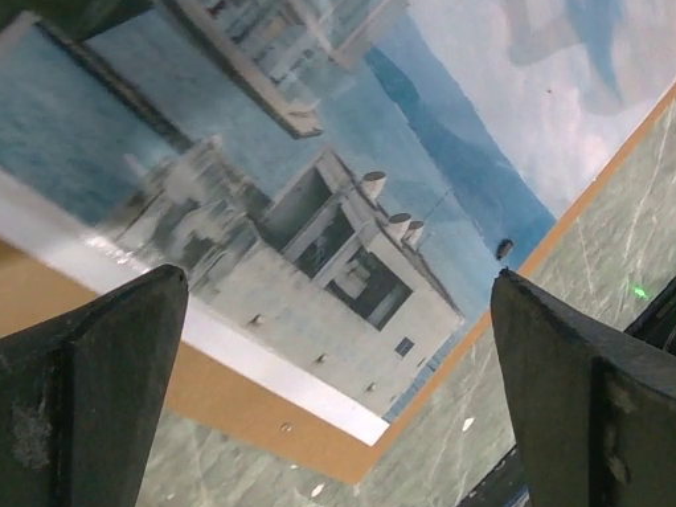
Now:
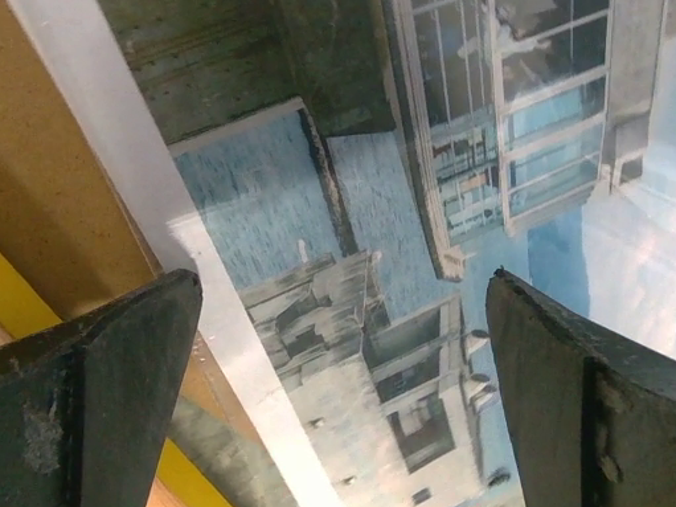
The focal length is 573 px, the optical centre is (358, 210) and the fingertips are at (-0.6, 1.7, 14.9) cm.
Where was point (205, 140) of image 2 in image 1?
out of view
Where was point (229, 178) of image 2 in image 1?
[7, 120]
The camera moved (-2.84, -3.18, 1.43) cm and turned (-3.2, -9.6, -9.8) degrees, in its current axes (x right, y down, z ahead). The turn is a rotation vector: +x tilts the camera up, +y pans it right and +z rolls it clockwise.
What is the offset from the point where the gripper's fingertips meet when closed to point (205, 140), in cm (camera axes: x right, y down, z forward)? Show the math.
In image 1: out of view, so can't triangulate
Depth: about 13.0 cm
Right of the camera = (x - centre x) * depth / focal length = (205 - 358) * 13.0 / 573 = -3.5 cm
Down from the camera = (y - centre y) * depth / focal length = (140 - 210) * 13.0 / 573 = -1.6 cm
From the fingertips = (right, down, depth) - fingertips = (-3.5, -1.6, 13.0) - (-0.6, 1.7, 14.9) = (-2.9, -3.3, -1.9) cm
Is that point where the fingertips would close? no
